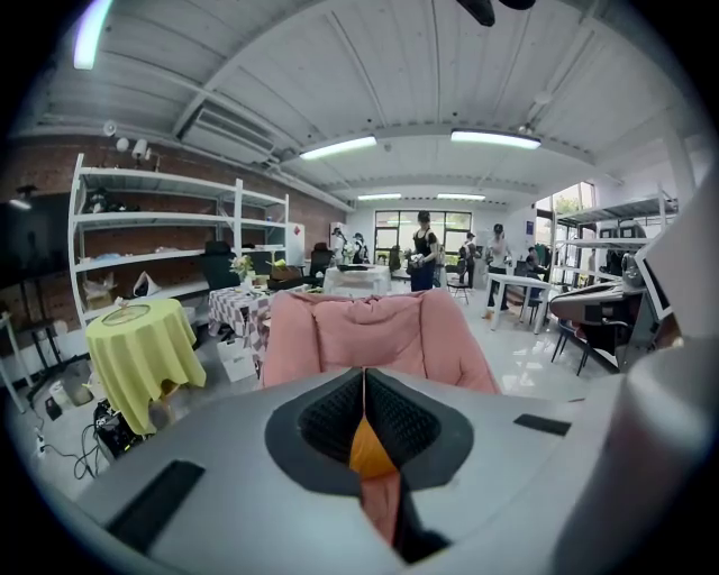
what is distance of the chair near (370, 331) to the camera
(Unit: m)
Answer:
0.51
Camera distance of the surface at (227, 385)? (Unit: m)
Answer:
1.00
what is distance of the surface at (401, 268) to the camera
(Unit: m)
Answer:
5.67
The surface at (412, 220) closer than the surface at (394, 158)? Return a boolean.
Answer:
false
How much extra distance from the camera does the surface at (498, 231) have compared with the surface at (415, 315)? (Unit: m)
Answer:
1.98
